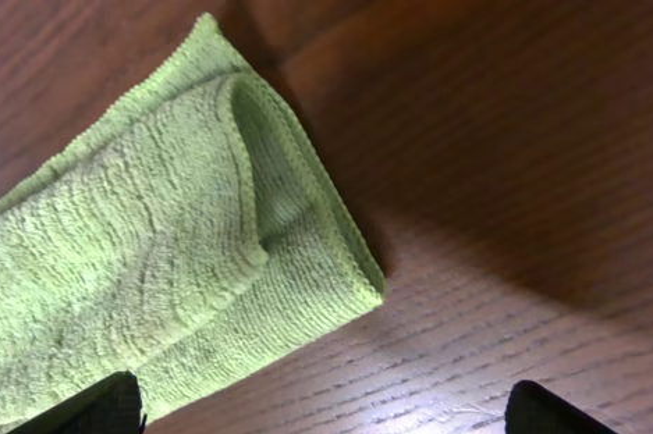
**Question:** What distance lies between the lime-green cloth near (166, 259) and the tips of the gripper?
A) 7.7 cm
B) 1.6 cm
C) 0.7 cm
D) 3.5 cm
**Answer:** A)

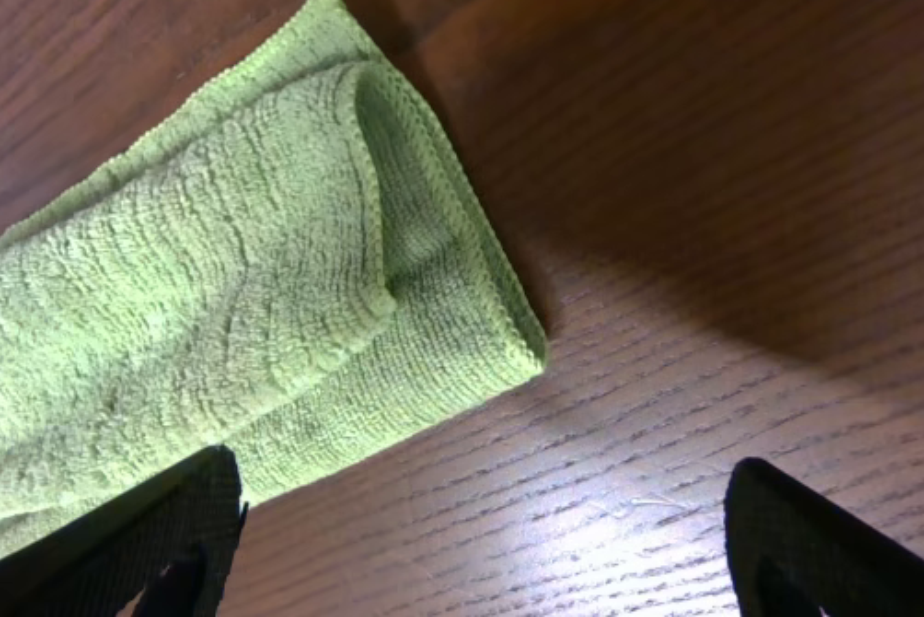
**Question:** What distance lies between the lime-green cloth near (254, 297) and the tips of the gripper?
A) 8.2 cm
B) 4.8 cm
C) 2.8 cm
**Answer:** A)

